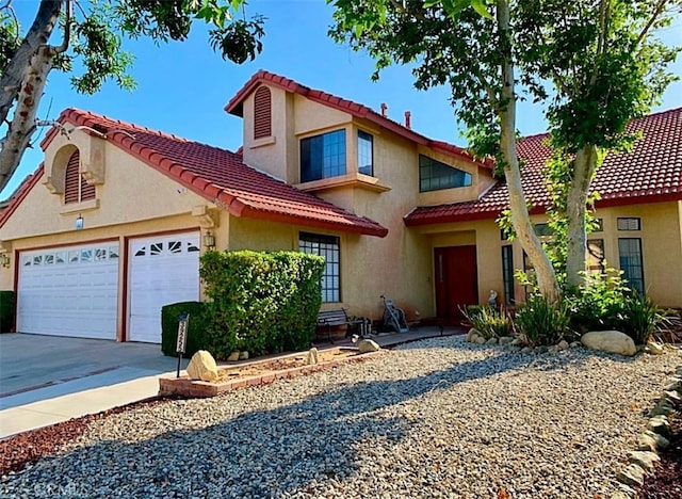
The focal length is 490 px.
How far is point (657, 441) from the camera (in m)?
4.582
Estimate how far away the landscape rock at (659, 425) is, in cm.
490.0
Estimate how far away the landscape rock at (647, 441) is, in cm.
443.4
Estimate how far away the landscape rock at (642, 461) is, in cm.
411.3
